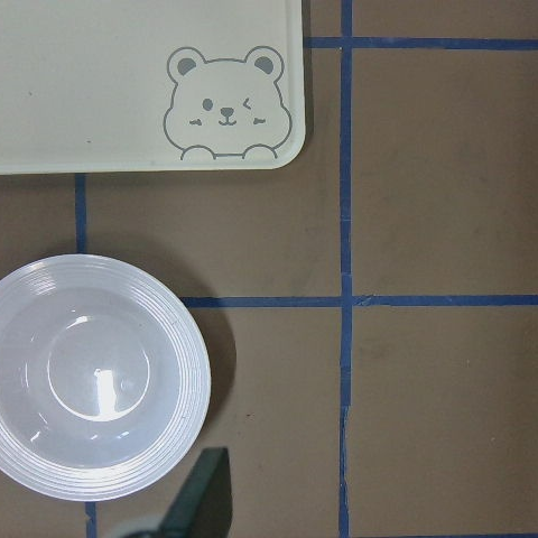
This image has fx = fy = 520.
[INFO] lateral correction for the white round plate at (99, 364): left
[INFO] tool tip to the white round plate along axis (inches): 12.6
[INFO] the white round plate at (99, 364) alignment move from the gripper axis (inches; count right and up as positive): [-9.6, -2.6]
